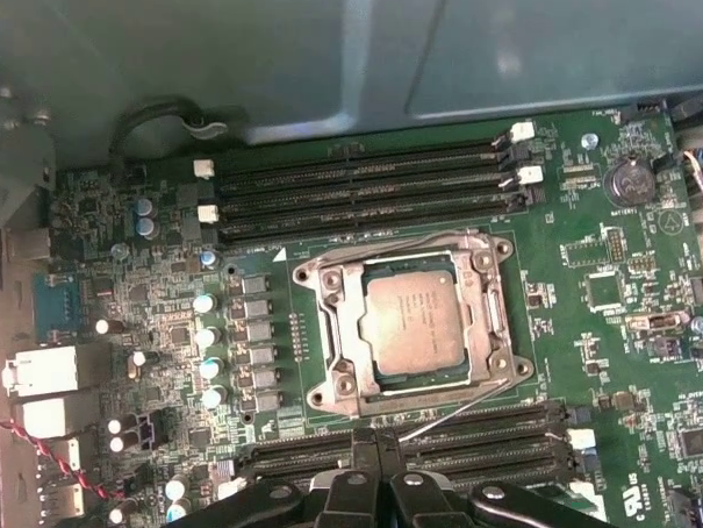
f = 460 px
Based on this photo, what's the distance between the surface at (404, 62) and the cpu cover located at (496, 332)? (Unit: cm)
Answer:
11.9 centimetres
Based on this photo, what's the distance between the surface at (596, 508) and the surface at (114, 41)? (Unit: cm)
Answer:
25.0 centimetres
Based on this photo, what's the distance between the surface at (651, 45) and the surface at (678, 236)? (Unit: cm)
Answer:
9.2 centimetres
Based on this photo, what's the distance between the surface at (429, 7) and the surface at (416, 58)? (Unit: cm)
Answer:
2.7 centimetres
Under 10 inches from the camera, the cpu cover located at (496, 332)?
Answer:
Yes
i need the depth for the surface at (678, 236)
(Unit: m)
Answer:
0.220 metres
